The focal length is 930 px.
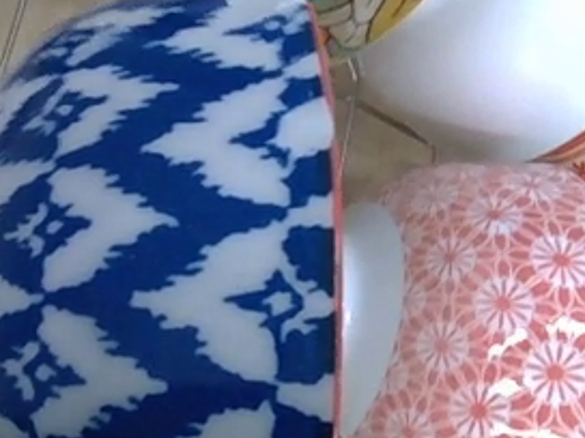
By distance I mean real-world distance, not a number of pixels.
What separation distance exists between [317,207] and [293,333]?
1.3 cm

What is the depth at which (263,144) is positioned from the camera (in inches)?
3.83

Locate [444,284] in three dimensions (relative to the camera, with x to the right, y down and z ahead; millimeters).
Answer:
(33, 15, 215)

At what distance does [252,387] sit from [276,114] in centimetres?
2.9

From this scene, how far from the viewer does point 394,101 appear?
280 mm

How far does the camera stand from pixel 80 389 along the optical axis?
9.2 cm

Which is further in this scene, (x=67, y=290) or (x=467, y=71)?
(x=467, y=71)

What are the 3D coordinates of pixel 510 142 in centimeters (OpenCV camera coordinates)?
(6.0, -2.1, 27.6)

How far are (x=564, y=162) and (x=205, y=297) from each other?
210 mm

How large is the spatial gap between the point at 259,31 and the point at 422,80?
0.166 meters

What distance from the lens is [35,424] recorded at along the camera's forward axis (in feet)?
0.306

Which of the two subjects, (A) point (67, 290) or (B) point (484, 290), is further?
(B) point (484, 290)

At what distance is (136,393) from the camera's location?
91 millimetres

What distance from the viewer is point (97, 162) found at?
98mm

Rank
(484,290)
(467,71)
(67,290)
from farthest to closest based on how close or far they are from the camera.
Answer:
(467,71) → (484,290) → (67,290)

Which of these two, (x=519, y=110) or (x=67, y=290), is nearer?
(x=67, y=290)

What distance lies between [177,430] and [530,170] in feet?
0.569

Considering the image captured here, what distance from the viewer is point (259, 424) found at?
0.090 meters

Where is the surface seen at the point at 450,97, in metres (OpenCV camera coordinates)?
(0.042, -0.033, 0.268)

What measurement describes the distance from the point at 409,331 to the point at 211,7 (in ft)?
0.390

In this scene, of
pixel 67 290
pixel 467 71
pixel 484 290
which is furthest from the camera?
pixel 467 71

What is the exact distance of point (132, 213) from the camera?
0.095 m

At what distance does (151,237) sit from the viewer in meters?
0.093
